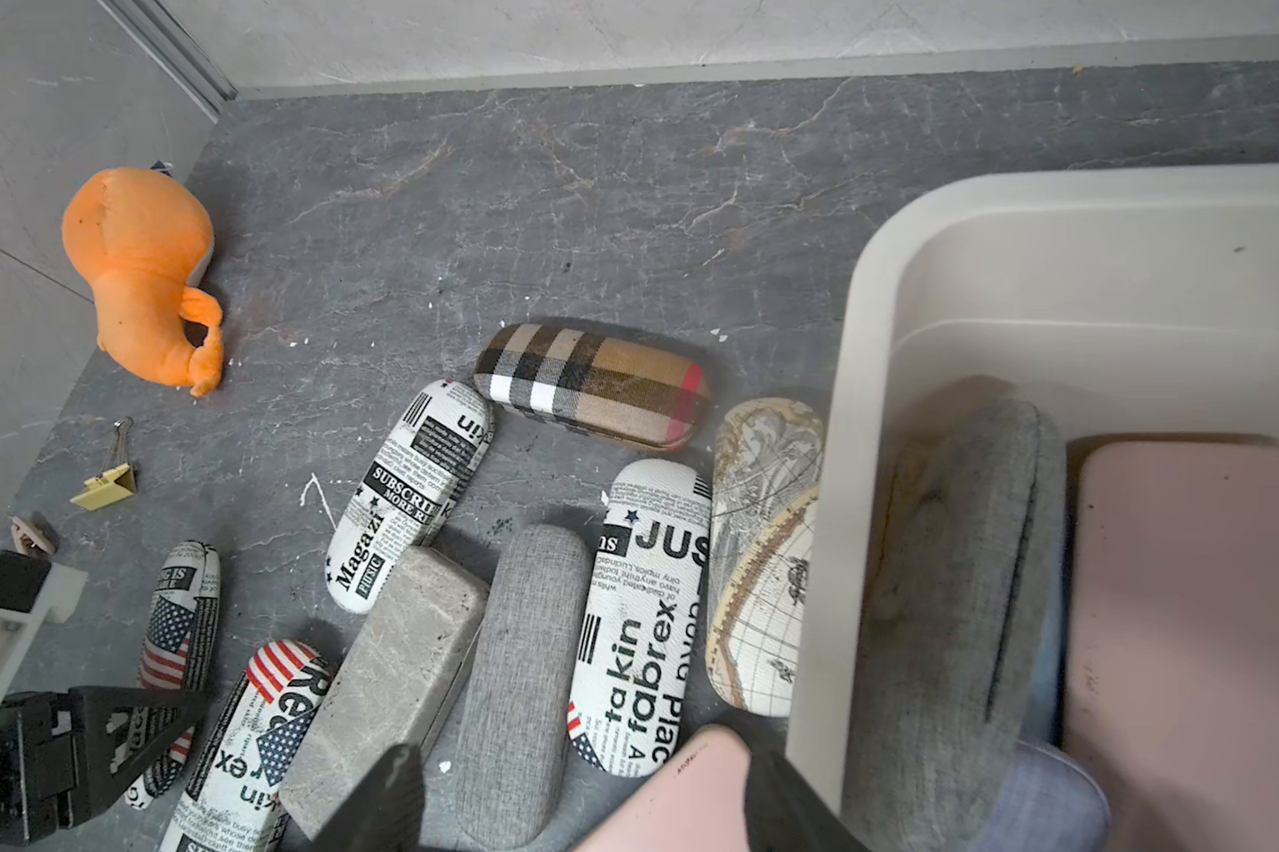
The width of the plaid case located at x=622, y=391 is 6.0 cm.
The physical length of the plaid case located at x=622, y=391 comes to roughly 15.5 cm.
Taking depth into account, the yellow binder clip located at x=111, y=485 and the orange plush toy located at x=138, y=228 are 21.2 cm apart.
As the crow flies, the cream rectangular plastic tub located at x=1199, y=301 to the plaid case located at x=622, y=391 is 24.0 cm.
